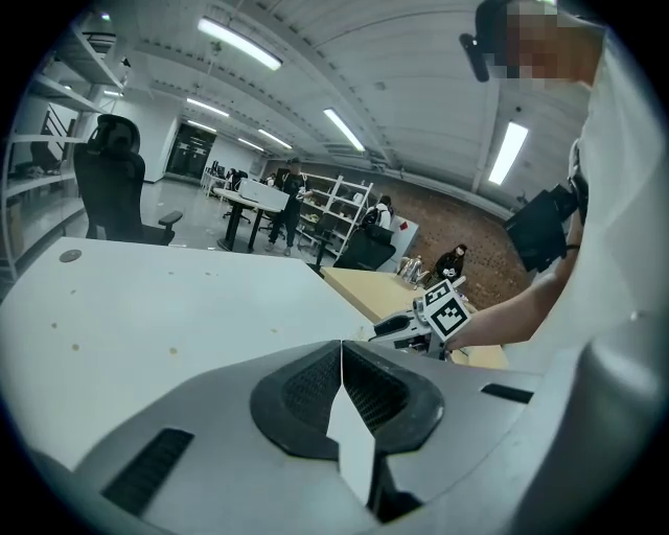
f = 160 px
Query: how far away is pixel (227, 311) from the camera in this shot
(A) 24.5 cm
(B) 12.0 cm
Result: (A) 24.5 cm
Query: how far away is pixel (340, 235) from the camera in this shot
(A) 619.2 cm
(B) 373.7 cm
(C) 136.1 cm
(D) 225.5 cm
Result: (B) 373.7 cm
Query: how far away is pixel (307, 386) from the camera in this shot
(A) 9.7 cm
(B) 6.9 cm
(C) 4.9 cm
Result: (B) 6.9 cm
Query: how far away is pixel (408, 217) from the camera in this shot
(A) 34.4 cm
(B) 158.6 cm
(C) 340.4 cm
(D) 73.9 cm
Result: (C) 340.4 cm
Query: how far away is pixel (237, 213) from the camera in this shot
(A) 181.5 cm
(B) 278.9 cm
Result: (A) 181.5 cm
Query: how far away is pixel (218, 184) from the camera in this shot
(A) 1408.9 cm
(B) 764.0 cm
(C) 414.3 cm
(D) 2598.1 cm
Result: (C) 414.3 cm
